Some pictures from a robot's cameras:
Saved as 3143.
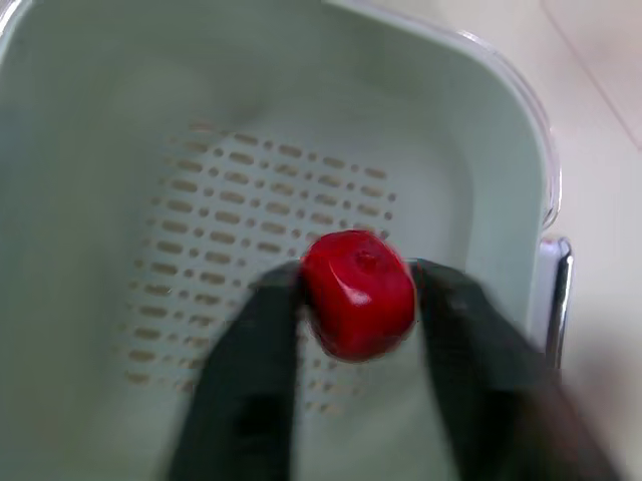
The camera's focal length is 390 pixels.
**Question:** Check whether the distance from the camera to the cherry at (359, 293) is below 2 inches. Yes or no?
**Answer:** no

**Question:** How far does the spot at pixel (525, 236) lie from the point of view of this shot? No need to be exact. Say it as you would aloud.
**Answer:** five inches

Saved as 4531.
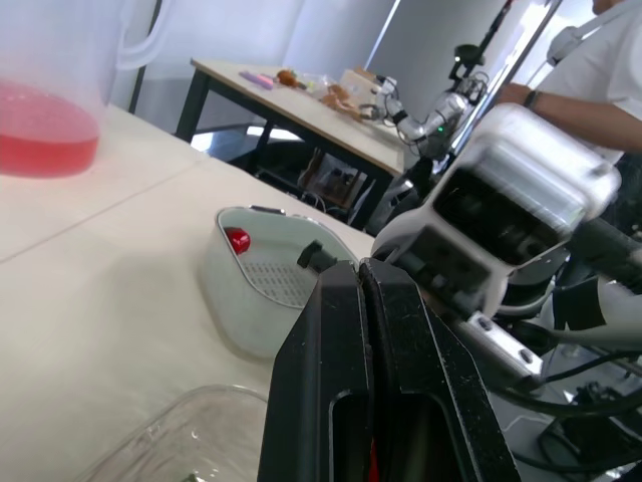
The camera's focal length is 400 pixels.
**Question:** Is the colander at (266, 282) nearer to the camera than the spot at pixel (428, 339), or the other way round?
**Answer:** the spot at pixel (428, 339)

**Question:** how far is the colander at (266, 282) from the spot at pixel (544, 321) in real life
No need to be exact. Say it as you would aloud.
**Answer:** ten inches

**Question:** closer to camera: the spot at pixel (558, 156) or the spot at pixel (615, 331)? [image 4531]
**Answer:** the spot at pixel (558, 156)

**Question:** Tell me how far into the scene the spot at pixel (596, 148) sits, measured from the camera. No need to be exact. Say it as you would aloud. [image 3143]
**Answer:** eight inches

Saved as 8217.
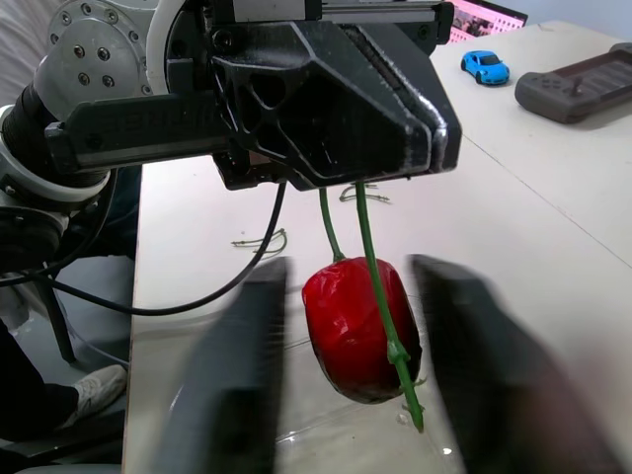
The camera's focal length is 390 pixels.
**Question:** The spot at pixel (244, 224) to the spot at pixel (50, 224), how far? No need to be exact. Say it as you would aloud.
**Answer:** seven inches

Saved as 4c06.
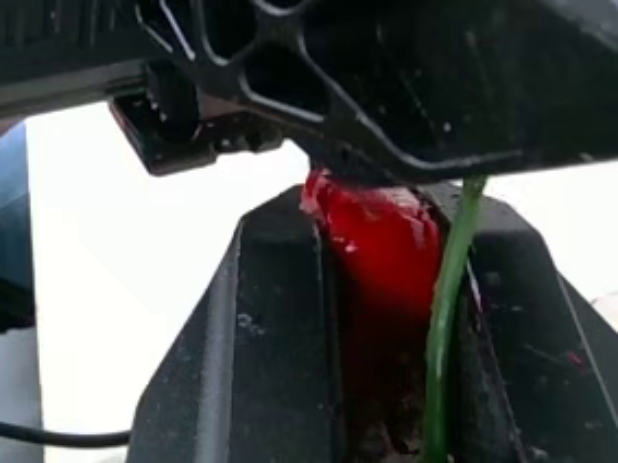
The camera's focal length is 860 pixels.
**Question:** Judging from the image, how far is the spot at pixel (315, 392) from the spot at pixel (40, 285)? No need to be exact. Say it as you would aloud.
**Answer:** fifteen inches

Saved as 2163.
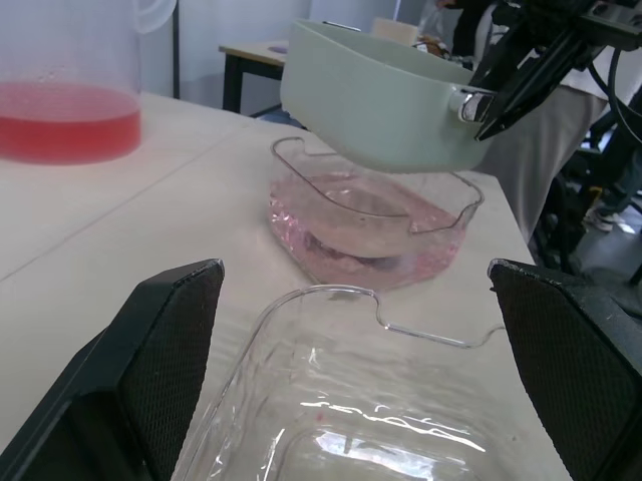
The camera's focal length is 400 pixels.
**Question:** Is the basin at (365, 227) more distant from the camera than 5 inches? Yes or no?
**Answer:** yes

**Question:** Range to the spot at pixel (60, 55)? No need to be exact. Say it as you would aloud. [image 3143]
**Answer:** four inches

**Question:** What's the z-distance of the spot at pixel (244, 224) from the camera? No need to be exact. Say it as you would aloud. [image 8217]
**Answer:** fifteen inches

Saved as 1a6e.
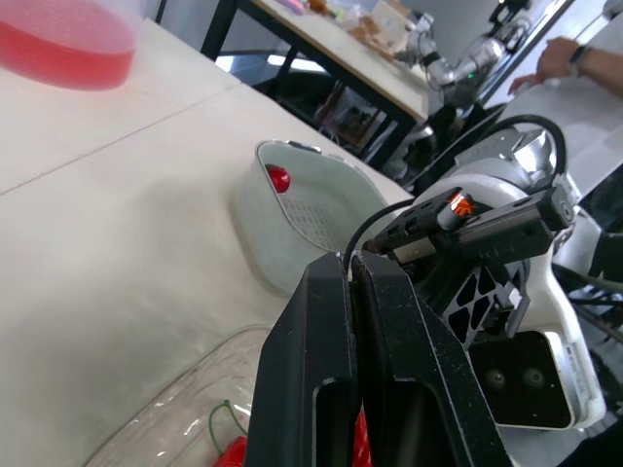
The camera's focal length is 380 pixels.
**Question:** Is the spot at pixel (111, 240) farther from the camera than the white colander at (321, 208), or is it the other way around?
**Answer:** the white colander at (321, 208)

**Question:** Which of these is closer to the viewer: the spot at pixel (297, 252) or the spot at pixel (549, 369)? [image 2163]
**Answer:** the spot at pixel (549, 369)

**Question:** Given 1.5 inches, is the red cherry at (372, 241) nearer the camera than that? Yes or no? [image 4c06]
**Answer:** no

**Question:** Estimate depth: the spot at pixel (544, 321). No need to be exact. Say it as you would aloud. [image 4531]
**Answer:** thirteen inches

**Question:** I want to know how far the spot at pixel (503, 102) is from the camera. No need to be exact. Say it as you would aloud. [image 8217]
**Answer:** twenty inches

